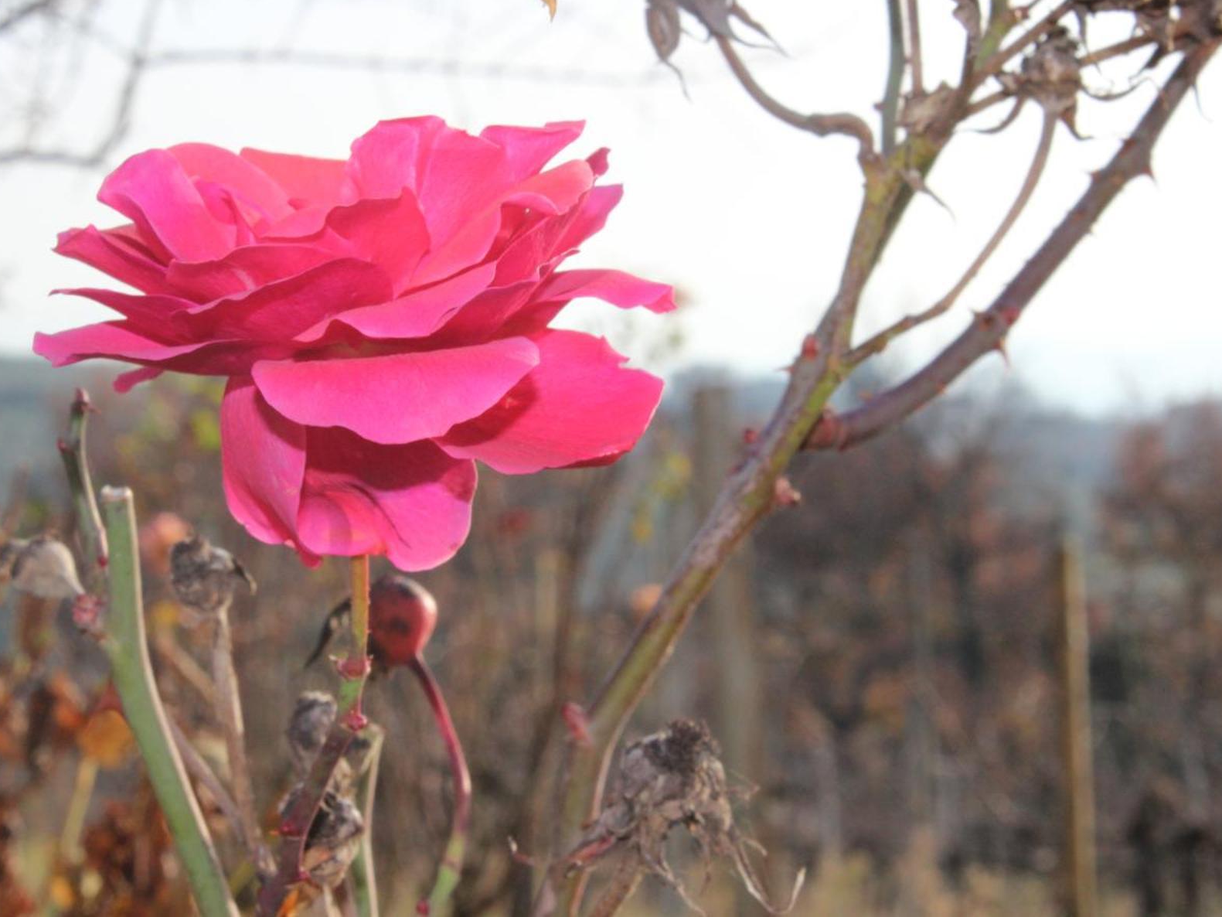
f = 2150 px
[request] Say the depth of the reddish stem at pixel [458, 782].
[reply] about 35.0 centimetres
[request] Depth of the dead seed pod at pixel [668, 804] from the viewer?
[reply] about 31.9 centimetres
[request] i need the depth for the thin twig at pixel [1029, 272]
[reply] about 36.9 centimetres
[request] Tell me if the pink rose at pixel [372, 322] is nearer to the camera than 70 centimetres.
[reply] yes
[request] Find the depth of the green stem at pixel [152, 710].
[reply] about 31.6 centimetres
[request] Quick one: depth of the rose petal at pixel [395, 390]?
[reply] about 29.2 centimetres
